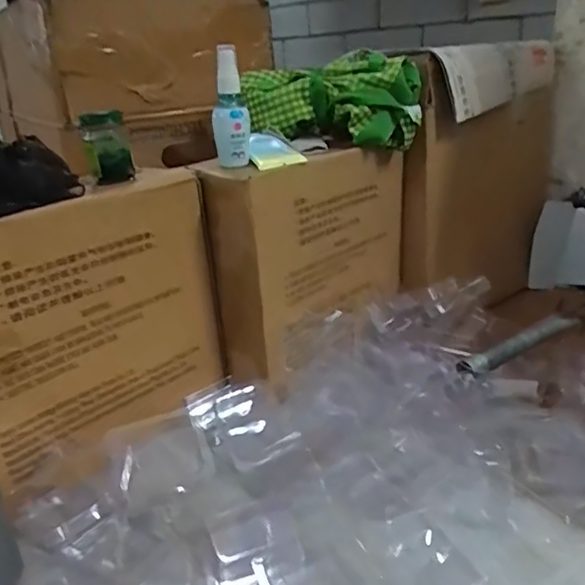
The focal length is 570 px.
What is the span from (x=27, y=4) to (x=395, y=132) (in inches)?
17.88

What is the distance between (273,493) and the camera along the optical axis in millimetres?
511

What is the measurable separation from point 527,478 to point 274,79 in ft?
1.790

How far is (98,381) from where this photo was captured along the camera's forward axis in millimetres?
563

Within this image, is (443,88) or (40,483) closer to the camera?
(40,483)

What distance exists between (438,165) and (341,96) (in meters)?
0.171

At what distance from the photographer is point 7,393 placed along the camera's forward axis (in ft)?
1.638

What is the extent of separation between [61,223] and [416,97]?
1.422 ft

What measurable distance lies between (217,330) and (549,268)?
0.598 metres

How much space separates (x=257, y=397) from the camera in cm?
63.3

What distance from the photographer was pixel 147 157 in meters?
0.720

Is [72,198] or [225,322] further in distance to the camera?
[225,322]

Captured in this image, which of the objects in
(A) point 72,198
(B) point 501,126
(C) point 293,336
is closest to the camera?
(A) point 72,198

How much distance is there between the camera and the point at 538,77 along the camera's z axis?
2.763 ft

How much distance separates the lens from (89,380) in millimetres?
556

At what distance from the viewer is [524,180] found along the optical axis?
885 mm

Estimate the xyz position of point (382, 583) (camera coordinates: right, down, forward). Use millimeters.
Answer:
(69, 222, 439)

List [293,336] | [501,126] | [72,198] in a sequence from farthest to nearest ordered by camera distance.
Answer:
[501,126] > [293,336] > [72,198]

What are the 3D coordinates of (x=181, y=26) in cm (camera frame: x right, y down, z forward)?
(-17.1, -40.9, 88.5)

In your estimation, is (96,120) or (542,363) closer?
(96,120)

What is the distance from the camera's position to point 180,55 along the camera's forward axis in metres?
0.910

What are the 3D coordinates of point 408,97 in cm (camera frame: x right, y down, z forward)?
(13.7, -23.1, 68.0)

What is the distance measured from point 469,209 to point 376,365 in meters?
0.312
